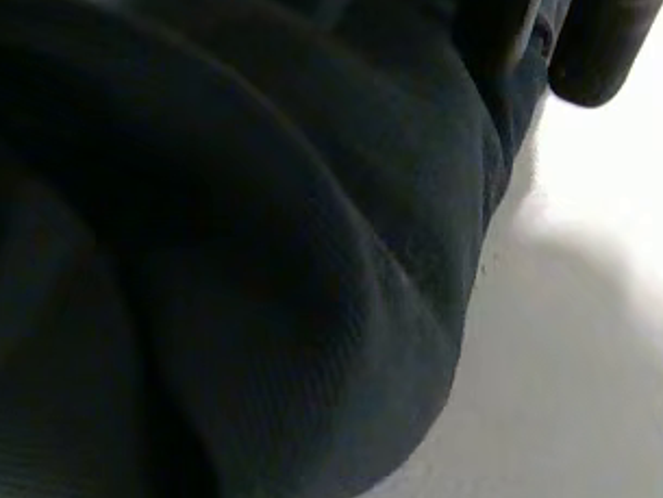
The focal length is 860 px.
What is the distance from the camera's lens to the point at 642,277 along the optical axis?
0.18 meters

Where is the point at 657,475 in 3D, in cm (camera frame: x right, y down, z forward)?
(4.6, 3.2, 12.6)

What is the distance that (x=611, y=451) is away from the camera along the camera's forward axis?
0.13 m

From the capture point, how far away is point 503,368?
0.14 m

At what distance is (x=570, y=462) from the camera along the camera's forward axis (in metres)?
0.12

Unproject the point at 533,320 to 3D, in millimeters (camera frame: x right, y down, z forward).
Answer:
(35, 13, 157)

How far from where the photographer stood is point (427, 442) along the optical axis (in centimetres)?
12.3

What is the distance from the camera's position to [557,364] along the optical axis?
14.6 cm

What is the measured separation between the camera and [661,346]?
157mm

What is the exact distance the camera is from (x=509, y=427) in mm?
129

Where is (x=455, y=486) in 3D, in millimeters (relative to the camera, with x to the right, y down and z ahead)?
(17, 32, 117)

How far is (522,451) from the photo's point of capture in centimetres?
12.5
